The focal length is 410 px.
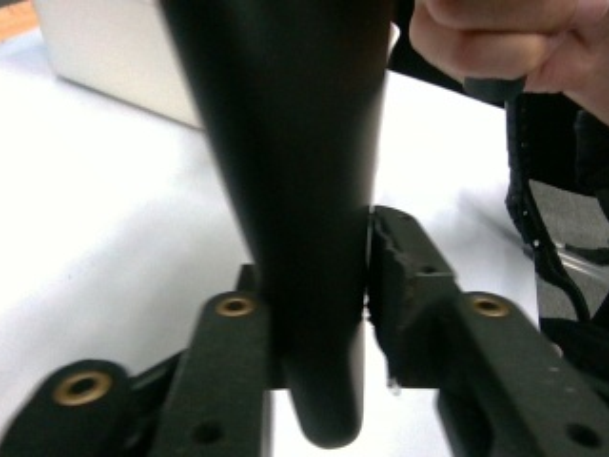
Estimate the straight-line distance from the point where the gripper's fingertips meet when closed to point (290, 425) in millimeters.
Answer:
117

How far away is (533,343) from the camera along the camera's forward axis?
0.206ft

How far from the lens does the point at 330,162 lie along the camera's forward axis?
68 millimetres

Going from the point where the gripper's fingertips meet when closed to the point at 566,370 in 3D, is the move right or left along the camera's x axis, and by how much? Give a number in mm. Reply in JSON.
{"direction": "right", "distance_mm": 28}

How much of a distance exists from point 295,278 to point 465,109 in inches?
17.14

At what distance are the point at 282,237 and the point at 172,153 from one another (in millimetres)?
264

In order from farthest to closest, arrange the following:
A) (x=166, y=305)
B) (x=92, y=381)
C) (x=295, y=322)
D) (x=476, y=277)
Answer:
(x=476, y=277), (x=166, y=305), (x=295, y=322), (x=92, y=381)

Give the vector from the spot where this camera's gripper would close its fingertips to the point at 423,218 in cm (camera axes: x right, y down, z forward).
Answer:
(8.1, -1.6, 19.9)

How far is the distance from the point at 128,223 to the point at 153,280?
48 millimetres

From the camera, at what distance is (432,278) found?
77 mm

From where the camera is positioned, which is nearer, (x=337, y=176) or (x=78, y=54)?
(x=337, y=176)

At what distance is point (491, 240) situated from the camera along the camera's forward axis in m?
0.309

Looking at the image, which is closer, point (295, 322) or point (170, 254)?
point (295, 322)

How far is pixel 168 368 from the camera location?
7.0 cm

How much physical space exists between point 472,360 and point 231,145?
0.164 feet

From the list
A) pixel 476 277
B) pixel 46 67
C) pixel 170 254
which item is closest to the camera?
pixel 170 254

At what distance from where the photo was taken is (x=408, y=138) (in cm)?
38.9

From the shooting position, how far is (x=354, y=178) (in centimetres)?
7.4

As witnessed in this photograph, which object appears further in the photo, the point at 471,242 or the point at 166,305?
the point at 471,242

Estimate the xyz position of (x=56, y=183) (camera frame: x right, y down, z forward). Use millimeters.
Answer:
(-164, -30, 270)

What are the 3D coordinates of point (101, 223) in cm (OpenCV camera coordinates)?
(-12.6, -0.3, 25.4)

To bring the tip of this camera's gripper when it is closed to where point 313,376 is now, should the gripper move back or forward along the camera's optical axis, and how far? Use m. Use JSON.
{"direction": "back", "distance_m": 0.020}

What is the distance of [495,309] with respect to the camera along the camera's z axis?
0.072 metres

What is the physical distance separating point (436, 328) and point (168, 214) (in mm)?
225

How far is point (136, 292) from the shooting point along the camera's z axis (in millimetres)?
226

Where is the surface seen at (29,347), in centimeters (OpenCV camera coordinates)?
(-13.2, 5.7, 19.4)

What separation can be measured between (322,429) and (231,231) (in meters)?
0.175
